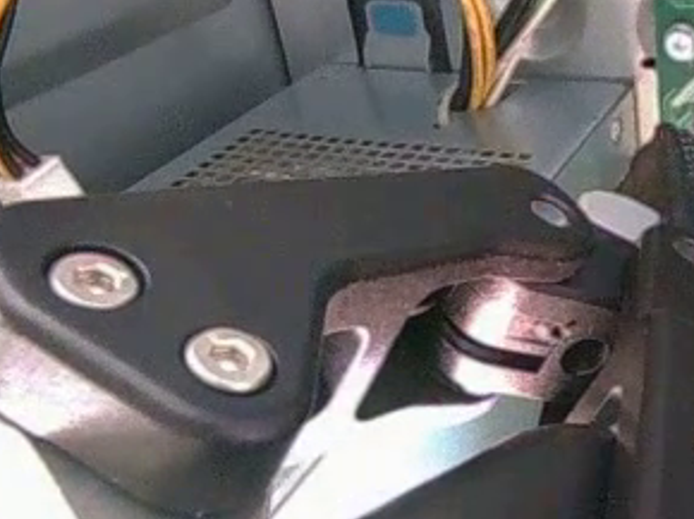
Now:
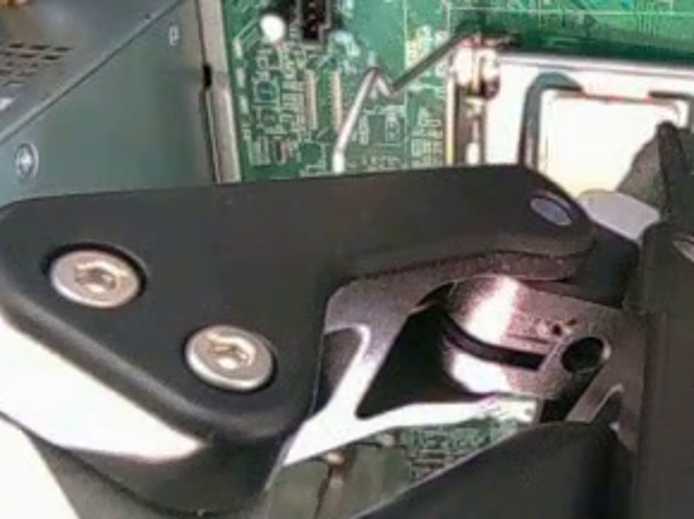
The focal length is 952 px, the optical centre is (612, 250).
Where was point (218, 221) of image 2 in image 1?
on the gripper
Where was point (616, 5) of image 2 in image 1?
out of view
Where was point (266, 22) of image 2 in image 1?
out of view
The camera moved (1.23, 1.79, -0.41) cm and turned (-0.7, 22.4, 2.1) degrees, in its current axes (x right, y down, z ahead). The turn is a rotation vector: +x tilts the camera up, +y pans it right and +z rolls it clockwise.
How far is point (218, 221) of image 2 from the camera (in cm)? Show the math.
Match in image 1: it moves with the camera, so can't triangulate
Estimated depth: about 8.7 cm
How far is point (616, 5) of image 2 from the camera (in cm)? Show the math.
Match in image 1: out of view, so can't triangulate
Estimated depth: about 20.6 cm
